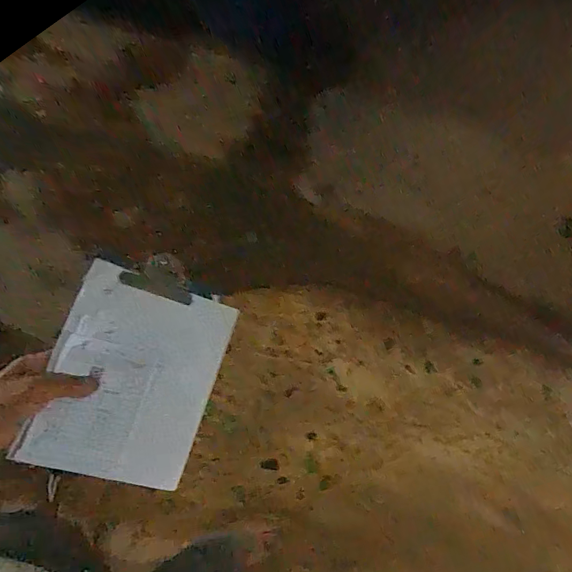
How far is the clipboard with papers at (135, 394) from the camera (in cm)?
47.3
